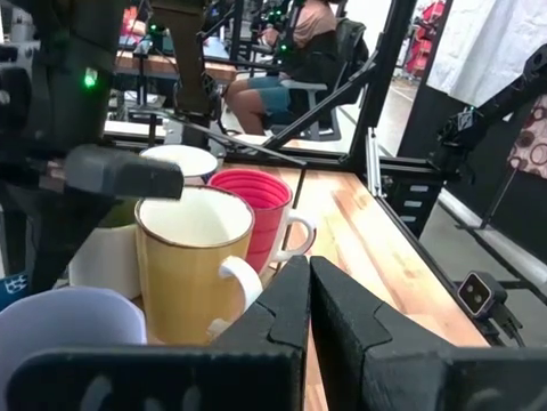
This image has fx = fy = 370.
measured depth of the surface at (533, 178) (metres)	2.12
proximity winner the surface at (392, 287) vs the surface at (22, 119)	surface at (22, 119)
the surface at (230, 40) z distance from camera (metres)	1.98
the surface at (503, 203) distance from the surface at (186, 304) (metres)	2.55
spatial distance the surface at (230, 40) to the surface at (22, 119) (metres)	1.97
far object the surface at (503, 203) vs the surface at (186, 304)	surface at (503, 203)
